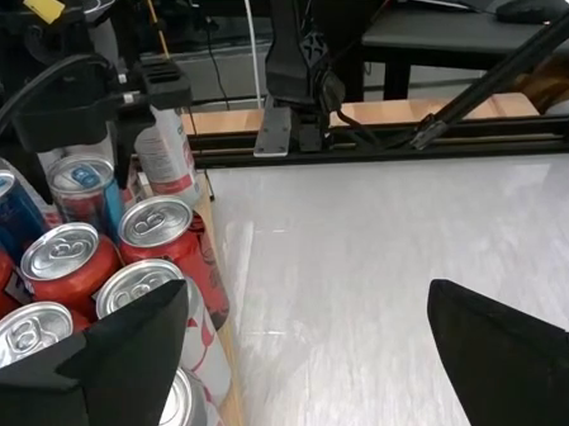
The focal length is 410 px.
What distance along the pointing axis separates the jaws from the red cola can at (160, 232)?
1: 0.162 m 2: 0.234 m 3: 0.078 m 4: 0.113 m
1

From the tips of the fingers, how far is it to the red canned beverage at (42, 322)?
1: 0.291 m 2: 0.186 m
2

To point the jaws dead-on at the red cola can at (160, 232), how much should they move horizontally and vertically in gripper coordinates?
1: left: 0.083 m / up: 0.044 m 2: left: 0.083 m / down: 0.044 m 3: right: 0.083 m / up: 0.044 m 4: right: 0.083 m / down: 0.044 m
2

